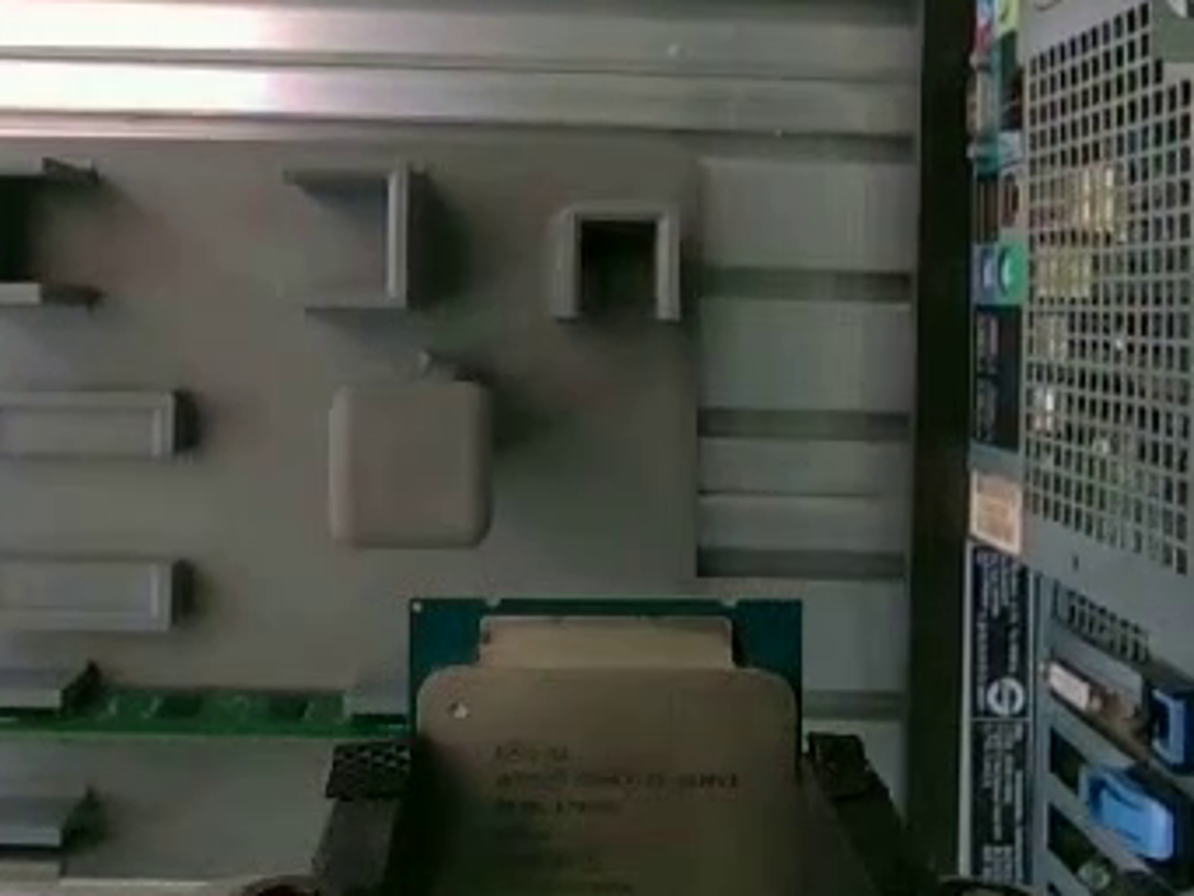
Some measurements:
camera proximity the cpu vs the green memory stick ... cpu
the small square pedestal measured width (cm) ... 2.9
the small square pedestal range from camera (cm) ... 25.1
